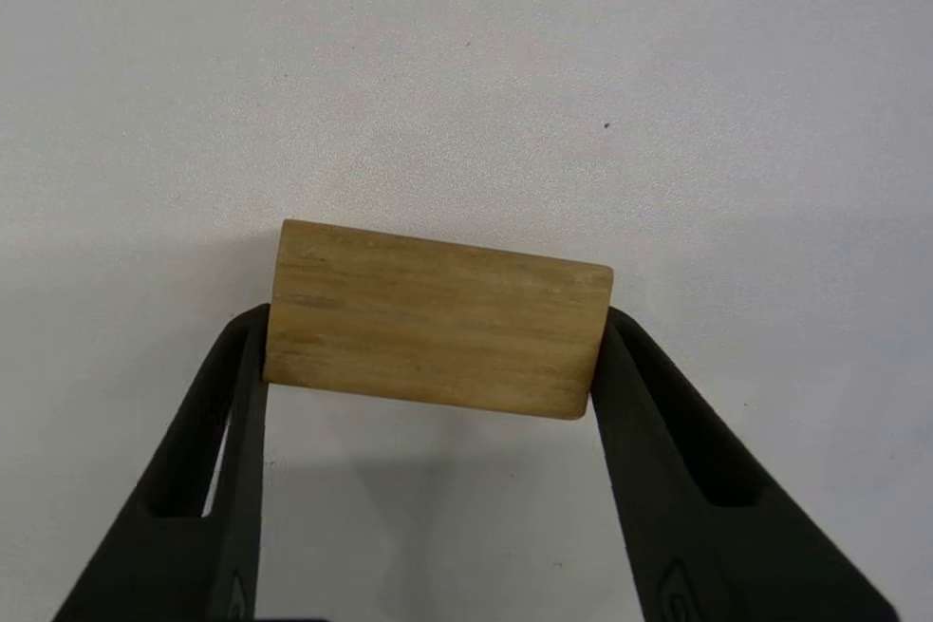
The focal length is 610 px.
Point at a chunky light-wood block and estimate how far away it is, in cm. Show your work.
Position in the image: (415, 319)
Opposite edges: (272, 299), (599, 345)
Apparent size = sqrt((599 - 272)**2 + (345 - 299)**2) = 330 px
True size ~ 6.2 cm
Depth = focal length * true size / apparent size = 610 * 6.2 / 330 = 11.5 cm
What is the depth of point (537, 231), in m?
0.138
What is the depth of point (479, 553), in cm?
15.0
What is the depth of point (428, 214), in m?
0.136
